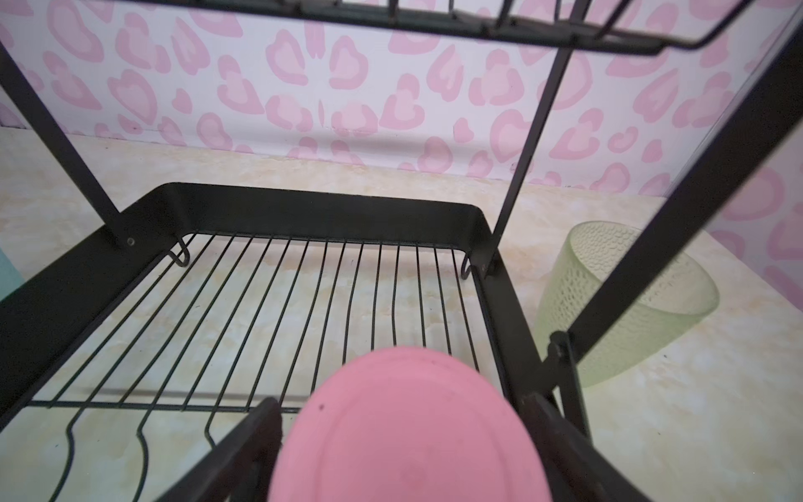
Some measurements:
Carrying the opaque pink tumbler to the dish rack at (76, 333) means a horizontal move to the left in the frame.
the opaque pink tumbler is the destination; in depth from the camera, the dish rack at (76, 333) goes closer
